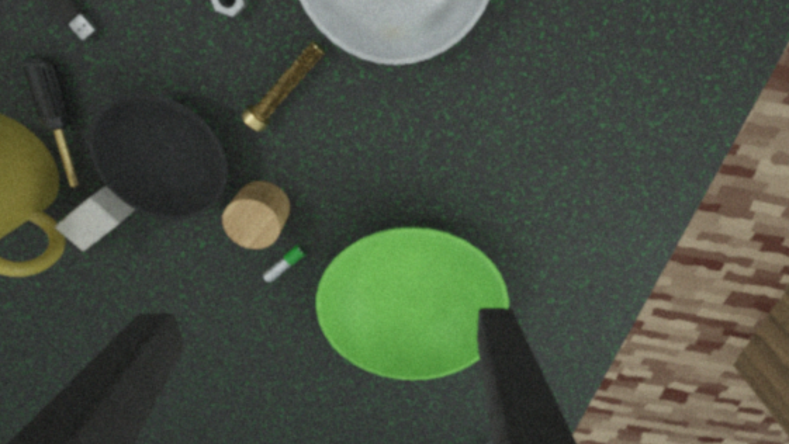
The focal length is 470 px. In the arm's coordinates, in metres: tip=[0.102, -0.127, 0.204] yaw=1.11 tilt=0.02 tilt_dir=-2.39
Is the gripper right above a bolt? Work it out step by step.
Bolt: pixel (281, 87)
Where the gripper would land: (391, 68)
Offset right in the picture ≈ -0.075 m
Offset up in the picture ≈ -0.009 m
Picture right, in the arm's axes = (cos(yaw), sin(yaw)) = (cos(1.11), sin(1.11)) = (0.445, 0.896)
Picture up, in the arm's axes = (-sin(yaw), cos(yaw)) = (-0.896, 0.445)
Move = offset right × picture right + offset up × picture up = -0.075 × (0.445, 0.896) + (-0.009) × (-0.896, 0.445) = (-0.025, -0.071) m
Target = tip + move = (0.102, -0.127) + (-0.025, -0.071) = (0.077, -0.198) m
Length of the move = √((-0.025)² + (-0.071)²) = 0.075 m
Lined up (within 0.02 m)? 0.075 ≥ 0.02, so no
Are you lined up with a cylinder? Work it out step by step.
Cylinder: pixel (256, 215)
Where the gripper would land: (391, 68)
Offset right in the picture ≈ -0.102 m
Offset up in the picture ≈ -0.099 m
Picture right, in the arm's axes = (cos(yaw), sin(yaw)) = (cos(1.11), sin(1.11)) = (0.445, 0.896)
Picture up, in the arm's axes = (-sin(yaw), cos(yaw)) = (-0.896, 0.445)
Move = offset right × picture right + offset up × picture up = -0.102 × (0.445, 0.896) + (-0.099) × (-0.896, 0.445) = (0.043, -0.135) m
Target = tip + move = (0.102, -0.127) + (0.043, -0.135) = (0.145, -0.262) m
Length of the move = √(0.043² + (-0.135)²) = 0.142 m
Lined up (within 0.02 m)? 0.142 ≥ 0.02, so no
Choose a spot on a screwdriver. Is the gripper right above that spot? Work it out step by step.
Screwdriver: pixel (49, 104)
Where the gripper would land: (391, 68)
Offset right in the picture ≈ -0.237 m
Offset up in the picture ≈ -0.017 m
Picture right, in the arm's axes = (cos(yaw), sin(yaw)) = (cos(1.11), sin(1.11)) = (0.445, 0.896)
Picture up, in the arm's axes = (-sin(yaw), cos(yaw)) = (-0.896, 0.445)
Move = offset right × picture right + offset up × picture up = -0.237 × (0.445, 0.896) + (-0.017) × (-0.896, 0.445) = (-0.090, -0.220) m
Target = tip + move = (0.102, -0.127) + (-0.090, -0.220) = (0.012, -0.347) m
Length of the move = √((-0.090)² + (-0.220)²) = 0.238 m
Lined up (within 0.02 m)? 0.238 ≥ 0.02, so no
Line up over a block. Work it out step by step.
Block: pixel (94, 218)
Where the gripper would land: (391, 68)
Offset right in the picture ≈ -0.217 m
Offset up in the picture ≈ -0.096 m
Picture right, in the arm's axes = (cos(yaw), sin(yaw)) = (cos(1.11), sin(1.11)) = (0.445, 0.896)
Picture up, in the arm's axes = (-sin(yaw), cos(yaw)) = (-0.896, 0.445)
Move = offset right × picture right + offset up × picture up = -0.217 × (0.445, 0.896) + (-0.096) × (-0.896, 0.445) = (-0.011, -0.237) m
Target = tip + move = (0.102, -0.127) + (-0.011, -0.237) = (0.091, -0.364) m
Length of the move = √((-0.011)² + (-0.237)²) = 0.237 m
Lined up already (within 0.02 m)? 0.237 ≥ 0.02, so no
